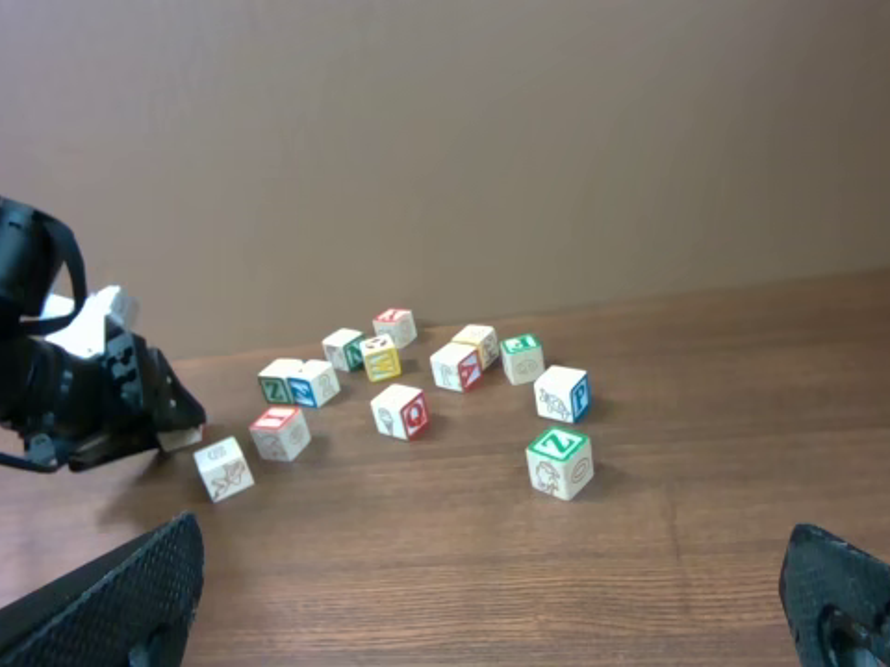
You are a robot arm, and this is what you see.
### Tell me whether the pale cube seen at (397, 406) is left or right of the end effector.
From what I can see, left.

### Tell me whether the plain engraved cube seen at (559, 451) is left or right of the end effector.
From what I can see, right.

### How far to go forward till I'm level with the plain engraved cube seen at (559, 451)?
23.6 cm in the pointing direction.

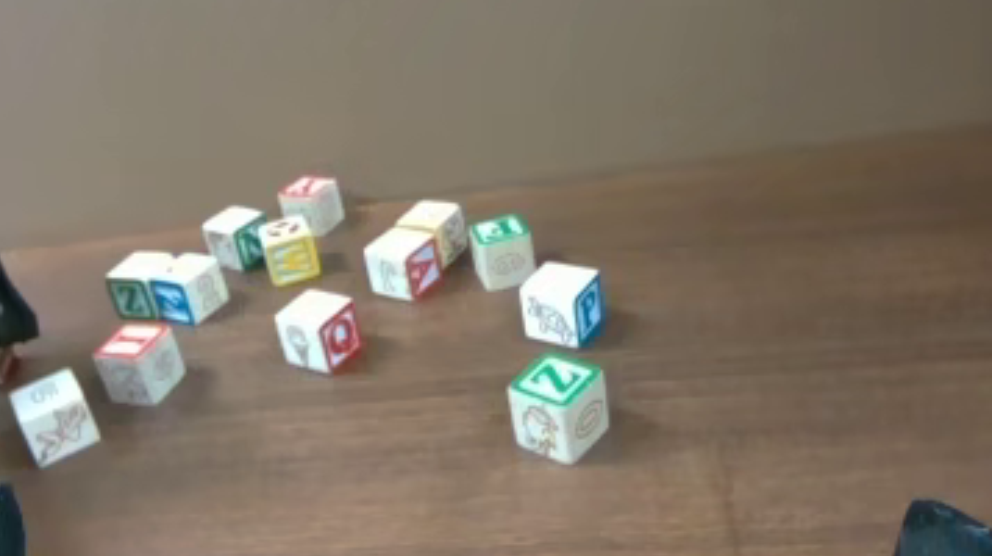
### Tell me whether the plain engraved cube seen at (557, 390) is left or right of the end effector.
From what I can see, right.

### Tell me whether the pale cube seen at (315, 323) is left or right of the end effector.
From what I can see, left.

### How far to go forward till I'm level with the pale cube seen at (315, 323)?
31.9 cm in the pointing direction.

